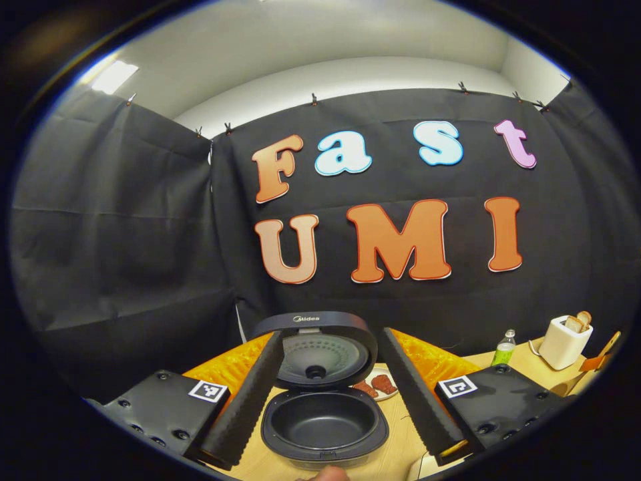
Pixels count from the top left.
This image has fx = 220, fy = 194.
- viewer distance to the plate at (381,371): 56.6 centimetres
- viewer distance to pixel (314,283): 83.9 centimetres
- viewer distance to pixel (343,218): 78.9 centimetres
